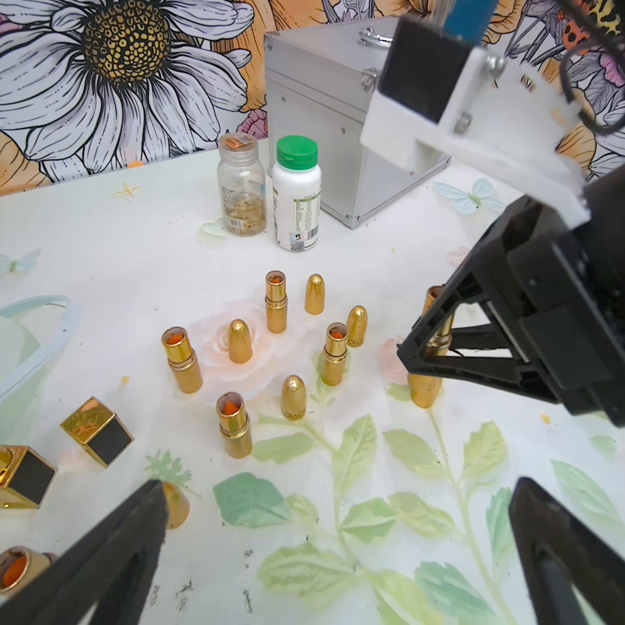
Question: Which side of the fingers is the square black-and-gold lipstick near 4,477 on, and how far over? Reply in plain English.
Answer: I need to move sideways to line up with the square black-and-gold lipstick near 4,477, and the move is 0.190 metres to the left.

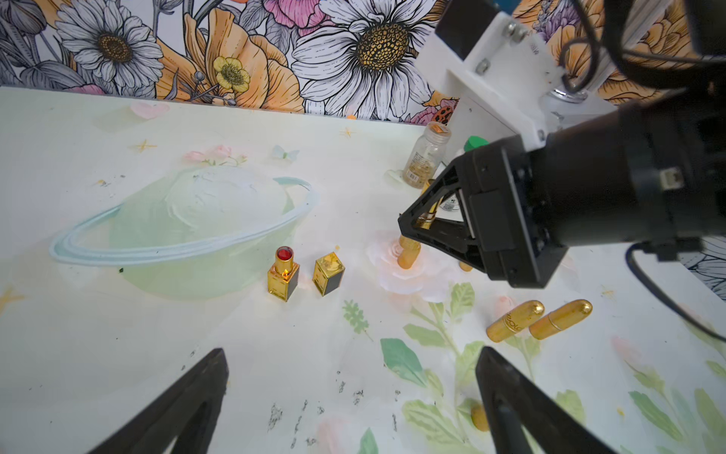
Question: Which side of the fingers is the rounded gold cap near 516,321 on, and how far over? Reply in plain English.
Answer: I need to move sideways to line up with the rounded gold cap near 516,321, and the move is 0.165 metres to the right.

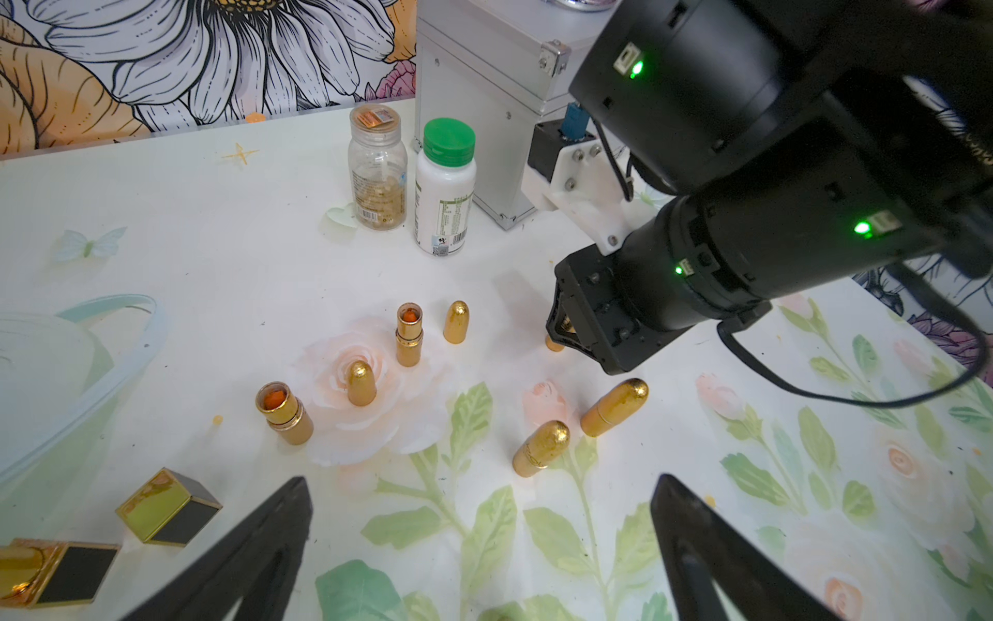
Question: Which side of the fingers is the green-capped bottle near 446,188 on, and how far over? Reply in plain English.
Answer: I need to move sideways to line up with the green-capped bottle near 446,188, and the move is 0.032 metres to the left.

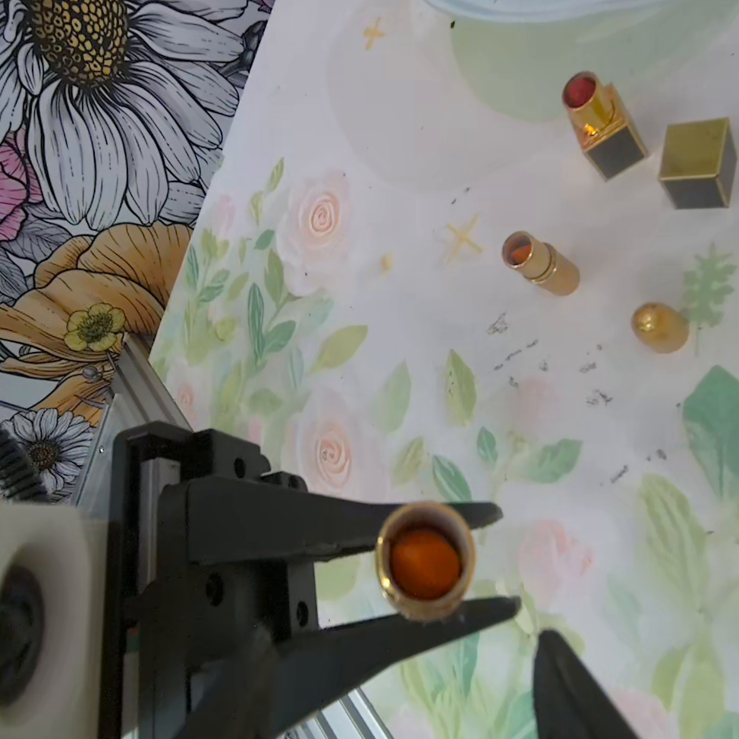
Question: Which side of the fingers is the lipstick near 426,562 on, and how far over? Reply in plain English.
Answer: I need to move sideways to line up with the lipstick near 426,562, and the move is 0.004 metres to the right.

